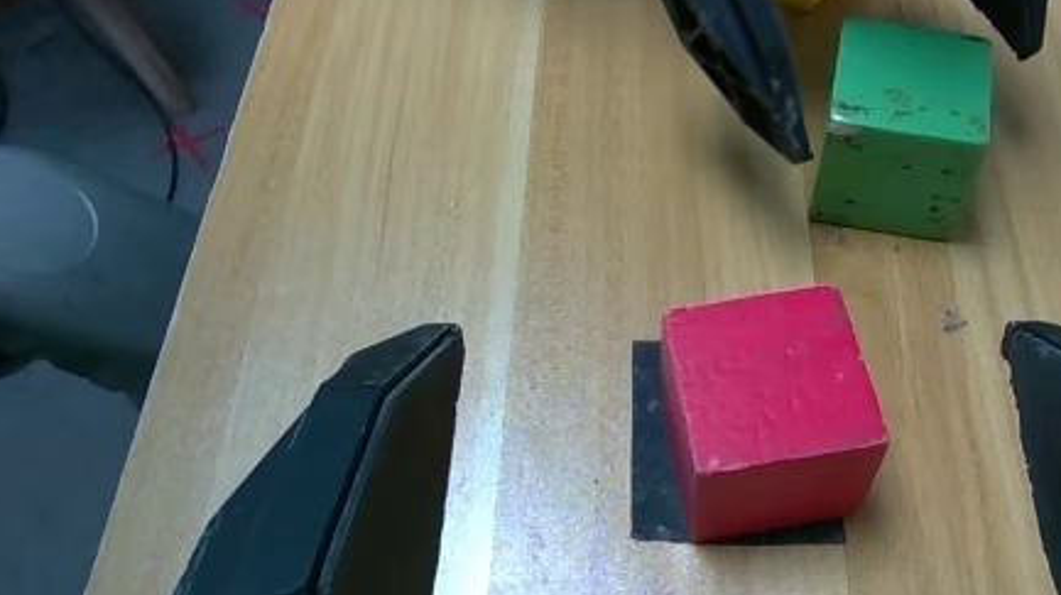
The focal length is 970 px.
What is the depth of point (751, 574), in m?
0.217
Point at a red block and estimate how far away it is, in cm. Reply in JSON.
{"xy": [775, 407], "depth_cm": 19.9}
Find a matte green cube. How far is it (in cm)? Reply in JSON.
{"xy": [905, 143], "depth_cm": 24.4}
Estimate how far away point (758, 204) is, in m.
0.280
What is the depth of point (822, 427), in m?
0.197
